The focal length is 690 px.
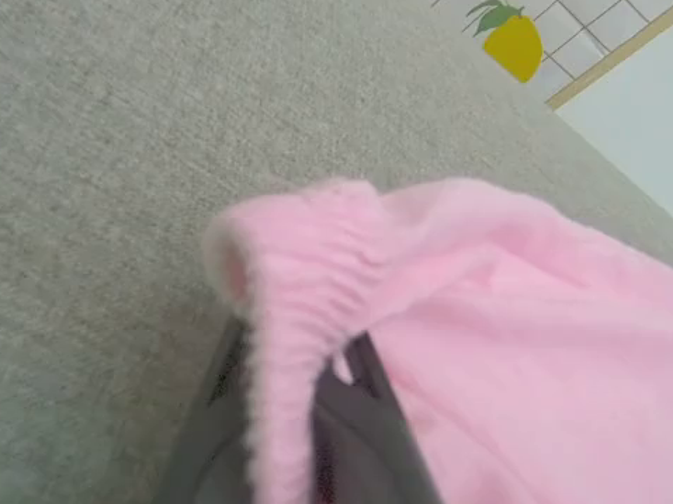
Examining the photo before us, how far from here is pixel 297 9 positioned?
0.632ft

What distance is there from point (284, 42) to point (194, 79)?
0.133 feet

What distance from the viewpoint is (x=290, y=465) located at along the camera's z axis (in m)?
0.08

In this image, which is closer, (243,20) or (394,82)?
(243,20)

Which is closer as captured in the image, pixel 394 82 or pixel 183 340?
pixel 183 340

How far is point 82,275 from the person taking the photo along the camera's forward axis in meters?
0.10

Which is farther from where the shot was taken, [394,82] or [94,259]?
[394,82]

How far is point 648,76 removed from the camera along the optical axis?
1021 millimetres

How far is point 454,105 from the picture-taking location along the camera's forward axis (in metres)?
0.23

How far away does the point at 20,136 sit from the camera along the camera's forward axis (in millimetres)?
108

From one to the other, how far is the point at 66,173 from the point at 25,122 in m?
0.01

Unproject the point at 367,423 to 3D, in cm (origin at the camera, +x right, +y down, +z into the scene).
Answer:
(0.3, 2.0, 7.9)

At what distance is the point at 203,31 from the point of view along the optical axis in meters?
0.15

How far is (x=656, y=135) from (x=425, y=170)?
1012mm

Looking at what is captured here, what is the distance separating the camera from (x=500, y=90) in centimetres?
28.4

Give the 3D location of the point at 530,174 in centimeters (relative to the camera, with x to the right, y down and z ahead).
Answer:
(6.6, -2.7, 24.3)

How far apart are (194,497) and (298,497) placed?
0.01 meters
